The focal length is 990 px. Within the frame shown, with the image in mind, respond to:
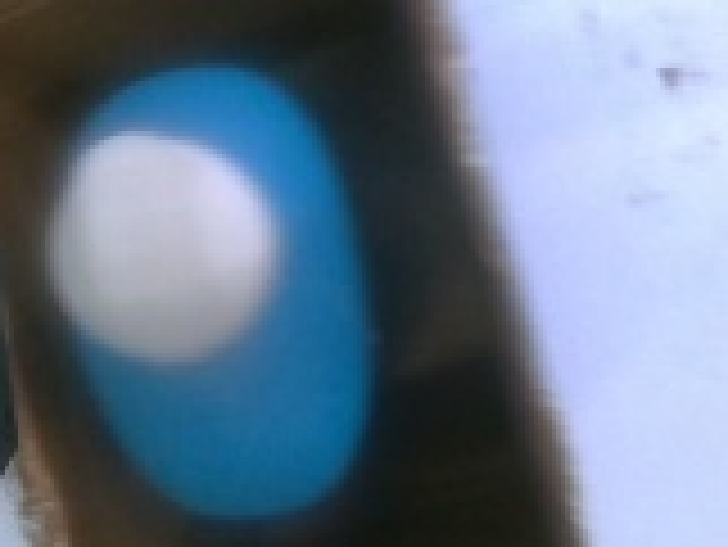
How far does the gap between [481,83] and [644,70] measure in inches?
2.12

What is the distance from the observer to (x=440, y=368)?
1.088 feet

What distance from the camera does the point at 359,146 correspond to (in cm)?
32.8

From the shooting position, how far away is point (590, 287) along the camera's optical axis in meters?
0.33

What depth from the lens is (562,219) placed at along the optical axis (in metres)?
0.33

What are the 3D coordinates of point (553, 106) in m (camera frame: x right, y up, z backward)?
(0.063, 0.056, -0.330)

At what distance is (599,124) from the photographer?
1.081 ft

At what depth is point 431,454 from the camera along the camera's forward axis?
330 millimetres

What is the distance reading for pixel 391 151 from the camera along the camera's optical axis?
1.076 feet

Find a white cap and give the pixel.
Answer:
[165,241]

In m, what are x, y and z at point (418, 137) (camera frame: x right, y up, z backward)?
(0.018, 0.045, -0.326)

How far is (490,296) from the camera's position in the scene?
328 millimetres
